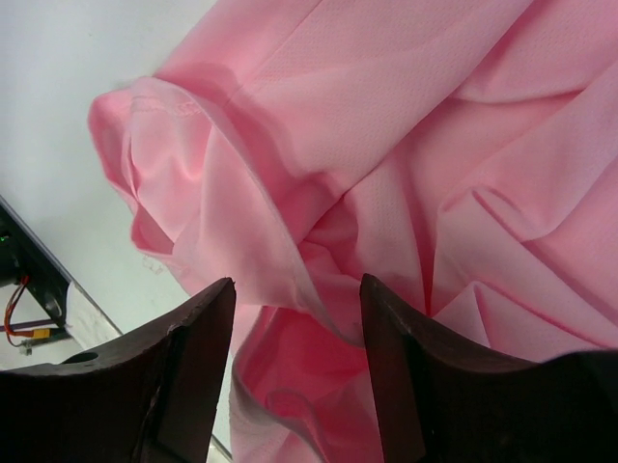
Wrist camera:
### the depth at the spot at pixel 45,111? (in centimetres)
about 29.6 cm

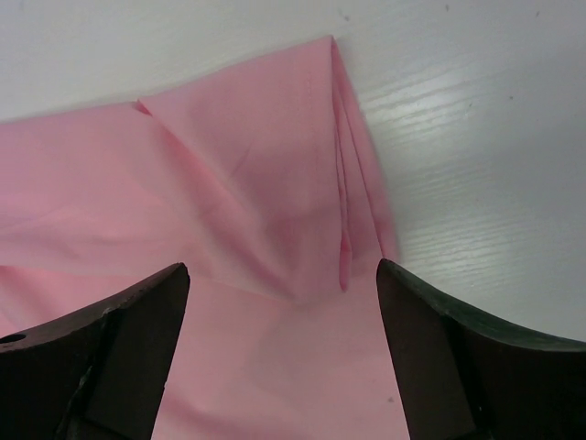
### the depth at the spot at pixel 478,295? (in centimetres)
about 20.5 cm

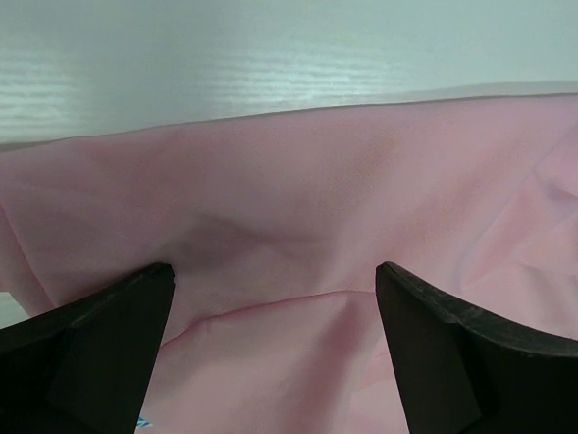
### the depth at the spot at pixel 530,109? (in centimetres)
about 17.7 cm

